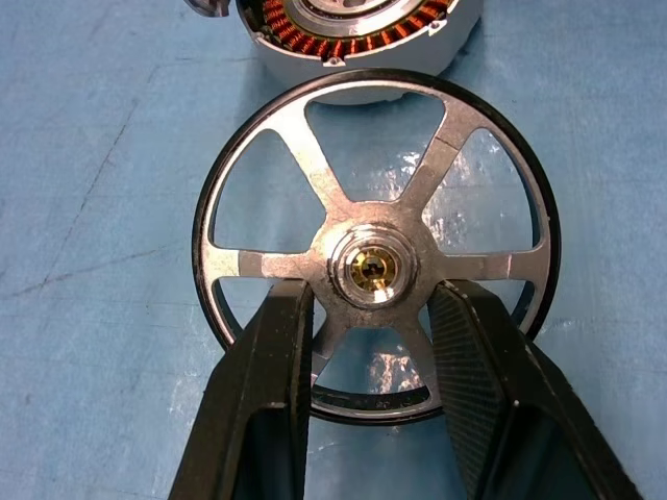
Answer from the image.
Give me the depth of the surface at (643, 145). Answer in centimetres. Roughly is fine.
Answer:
Approximately 14 cm
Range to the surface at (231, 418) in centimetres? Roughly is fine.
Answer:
Approximately 6 cm
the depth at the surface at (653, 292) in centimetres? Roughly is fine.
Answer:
Approximately 12 cm
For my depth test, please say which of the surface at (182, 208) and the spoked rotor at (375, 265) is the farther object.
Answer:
The surface at (182, 208)
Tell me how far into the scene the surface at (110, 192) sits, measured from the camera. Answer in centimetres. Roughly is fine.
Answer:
Approximately 18 cm
